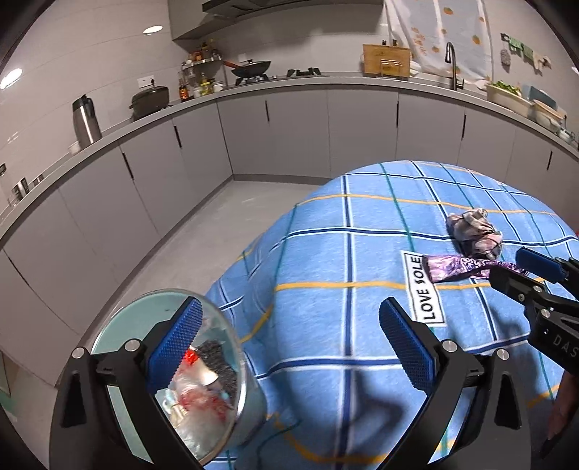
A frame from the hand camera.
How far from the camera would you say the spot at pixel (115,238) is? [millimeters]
895 mm.
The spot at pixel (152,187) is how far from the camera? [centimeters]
107.4 cm.
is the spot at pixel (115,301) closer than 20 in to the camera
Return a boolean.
False
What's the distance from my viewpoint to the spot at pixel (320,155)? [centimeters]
141.8 cm.
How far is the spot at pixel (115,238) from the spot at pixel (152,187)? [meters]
0.361 m.
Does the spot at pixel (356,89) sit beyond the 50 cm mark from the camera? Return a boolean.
True
